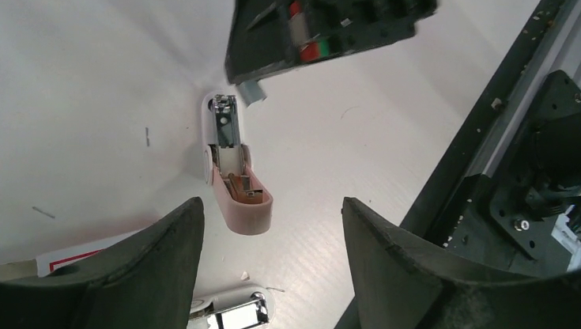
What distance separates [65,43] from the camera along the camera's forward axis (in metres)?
0.20

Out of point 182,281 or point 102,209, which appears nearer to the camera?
point 182,281

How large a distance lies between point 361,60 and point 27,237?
0.855 ft

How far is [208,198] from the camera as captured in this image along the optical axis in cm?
21.7

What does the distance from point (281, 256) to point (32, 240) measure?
14.4cm

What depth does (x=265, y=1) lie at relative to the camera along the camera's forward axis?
0.15m

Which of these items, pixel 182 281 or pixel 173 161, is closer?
pixel 182 281

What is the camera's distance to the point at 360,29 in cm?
12.0

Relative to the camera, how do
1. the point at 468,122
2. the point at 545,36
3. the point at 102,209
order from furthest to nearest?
the point at 545,36 > the point at 468,122 > the point at 102,209

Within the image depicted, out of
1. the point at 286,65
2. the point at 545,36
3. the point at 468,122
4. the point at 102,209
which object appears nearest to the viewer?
the point at 286,65

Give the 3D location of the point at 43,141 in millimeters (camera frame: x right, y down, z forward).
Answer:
(-143, -13, 190)

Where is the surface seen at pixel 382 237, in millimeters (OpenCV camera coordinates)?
(26, 21, 98)

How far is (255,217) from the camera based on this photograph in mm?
156

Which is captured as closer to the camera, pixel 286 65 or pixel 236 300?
pixel 286 65

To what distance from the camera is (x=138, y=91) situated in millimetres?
215

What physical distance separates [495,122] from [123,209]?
0.34 meters

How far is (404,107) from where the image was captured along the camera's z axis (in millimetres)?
292

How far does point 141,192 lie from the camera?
8.01 inches

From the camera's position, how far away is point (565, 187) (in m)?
0.31

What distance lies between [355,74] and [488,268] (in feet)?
0.74

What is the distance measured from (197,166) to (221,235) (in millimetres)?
47

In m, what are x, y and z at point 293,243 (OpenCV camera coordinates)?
(0.002, 0.053, 0.232)

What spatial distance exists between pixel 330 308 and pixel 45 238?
0.18 metres
